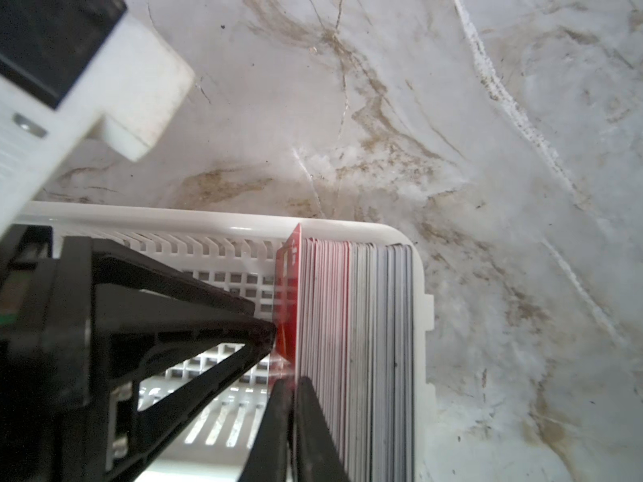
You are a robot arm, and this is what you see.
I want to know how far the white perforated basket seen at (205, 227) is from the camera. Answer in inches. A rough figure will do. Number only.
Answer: 5
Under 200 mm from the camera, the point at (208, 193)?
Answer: Yes.
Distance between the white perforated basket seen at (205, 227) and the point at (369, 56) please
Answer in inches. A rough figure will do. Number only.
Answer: 6
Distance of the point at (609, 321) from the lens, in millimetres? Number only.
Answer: 172
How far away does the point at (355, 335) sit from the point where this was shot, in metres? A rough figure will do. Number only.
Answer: 0.10
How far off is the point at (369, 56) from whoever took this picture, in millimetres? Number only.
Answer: 183
